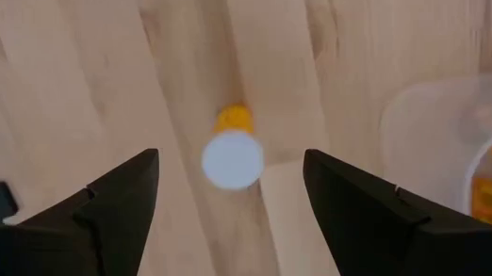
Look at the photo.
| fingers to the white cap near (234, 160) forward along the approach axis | 0.7 inches |
